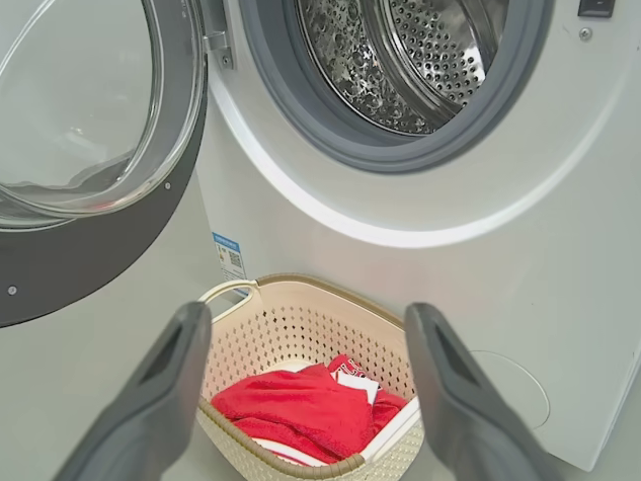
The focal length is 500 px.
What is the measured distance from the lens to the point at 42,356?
2.485ft

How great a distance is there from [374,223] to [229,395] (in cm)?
27.5

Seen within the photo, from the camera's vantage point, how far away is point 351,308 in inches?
23.99

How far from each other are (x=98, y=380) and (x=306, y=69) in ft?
1.709

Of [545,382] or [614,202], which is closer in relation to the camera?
[614,202]

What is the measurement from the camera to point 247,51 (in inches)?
23.07

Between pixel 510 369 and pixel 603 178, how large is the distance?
224 millimetres

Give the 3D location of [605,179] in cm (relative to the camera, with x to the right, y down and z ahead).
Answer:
(21.3, -4.4, 39.4)

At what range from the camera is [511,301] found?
1.602 feet

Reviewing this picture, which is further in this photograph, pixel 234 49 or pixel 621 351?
pixel 234 49

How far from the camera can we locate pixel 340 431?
508mm

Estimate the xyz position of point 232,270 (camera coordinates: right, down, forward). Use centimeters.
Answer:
(-14.0, 4.9, 78.4)

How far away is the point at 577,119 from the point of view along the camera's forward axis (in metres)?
0.403

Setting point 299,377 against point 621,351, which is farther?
point 299,377

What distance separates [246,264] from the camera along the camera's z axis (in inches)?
29.56

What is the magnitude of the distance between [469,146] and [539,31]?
0.106 m

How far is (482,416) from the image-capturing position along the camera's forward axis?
3.23 inches

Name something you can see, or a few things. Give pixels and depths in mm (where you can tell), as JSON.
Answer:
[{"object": "perforated steel drum", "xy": [409, 20]}, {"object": "blue label", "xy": [229, 258], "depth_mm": 775}]
